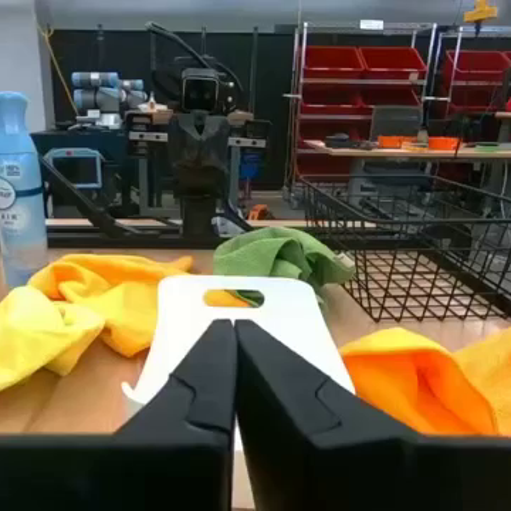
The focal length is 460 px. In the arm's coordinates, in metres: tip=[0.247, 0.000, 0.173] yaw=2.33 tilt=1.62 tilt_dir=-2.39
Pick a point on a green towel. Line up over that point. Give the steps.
Green towel: at (273, 250)
Going straight down, the gripper lands: below the picture
Error right in the picture ≈ 0.084 m
Error up in the picture ≈ 0.423 m
Picture right, in the arm's axes = (cos(yaw), sin(yaw)) = (cos(2.33), sin(2.33)) = (-0.688, 0.725)
Picture up, in the arm's axes = (-sin(yaw), cos(yaw)) = (-0.725, -0.688)
Move = error right · picture right + error up · picture up = 0.084 · (-0.688, 0.725) + 0.423 · (-0.725, -0.688) = (-0.364, -0.230) m
Target = tip + move = (0.247, 0.000) + (-0.364, -0.230) = (-0.117, -0.230) m
Distance to move = √((-0.364)² + (-0.230)²) = 0.431 m
Lined up already (within 0.02 m)? 0.431 ≥ 0.02, so no
